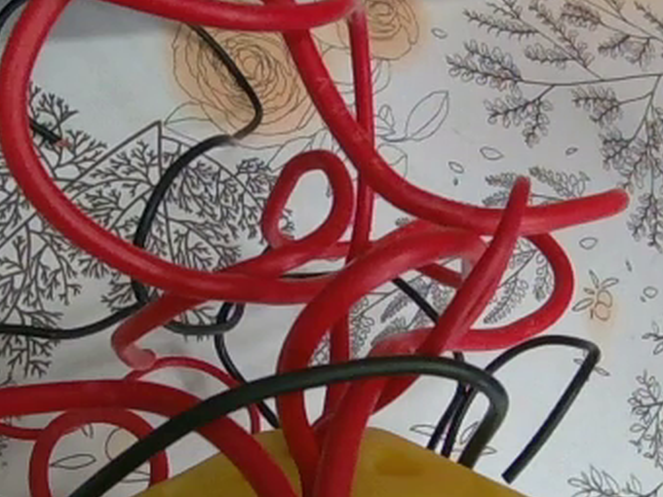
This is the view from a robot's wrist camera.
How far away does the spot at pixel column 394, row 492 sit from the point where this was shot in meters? 0.077
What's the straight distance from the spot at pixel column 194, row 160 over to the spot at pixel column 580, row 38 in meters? 0.136
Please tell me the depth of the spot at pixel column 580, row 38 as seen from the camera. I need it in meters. 0.234
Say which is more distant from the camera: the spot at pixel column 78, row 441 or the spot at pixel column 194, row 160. spot at pixel column 194, row 160
